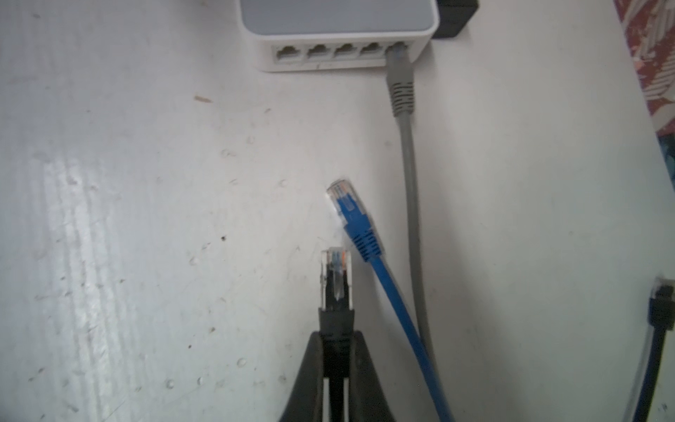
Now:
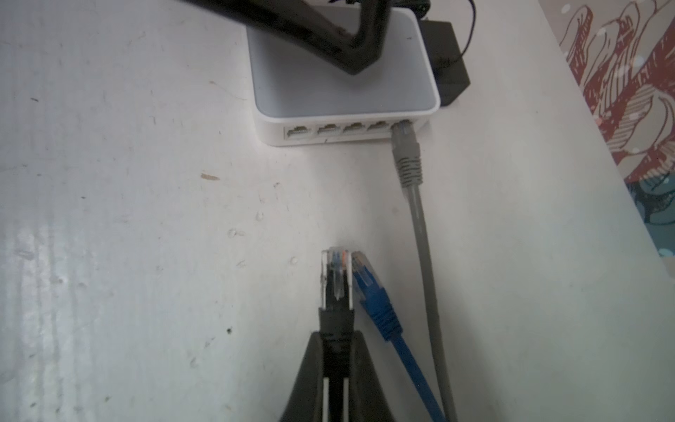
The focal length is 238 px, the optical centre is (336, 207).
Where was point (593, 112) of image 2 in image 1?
[633, 53]
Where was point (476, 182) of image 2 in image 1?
[479, 122]
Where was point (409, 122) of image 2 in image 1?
[404, 46]
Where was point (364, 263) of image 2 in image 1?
[348, 190]
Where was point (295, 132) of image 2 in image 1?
[285, 54]
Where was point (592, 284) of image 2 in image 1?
[594, 233]
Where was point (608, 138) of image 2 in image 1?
[646, 84]
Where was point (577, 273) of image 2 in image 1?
[579, 221]
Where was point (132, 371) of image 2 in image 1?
[140, 262]
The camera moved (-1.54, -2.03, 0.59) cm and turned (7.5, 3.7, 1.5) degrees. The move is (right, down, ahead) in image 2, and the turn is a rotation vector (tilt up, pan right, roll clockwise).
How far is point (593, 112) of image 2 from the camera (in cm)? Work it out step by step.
In image 1: (633, 53)
Lens distortion: small, but non-square pixels can throw off triangulation
Estimated depth ≈ 31.4 cm
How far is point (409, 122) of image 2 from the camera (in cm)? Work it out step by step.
In image 1: (404, 46)
Lens distortion: small, but non-square pixels can throw off triangulation
Estimated depth ≈ 13.5 cm
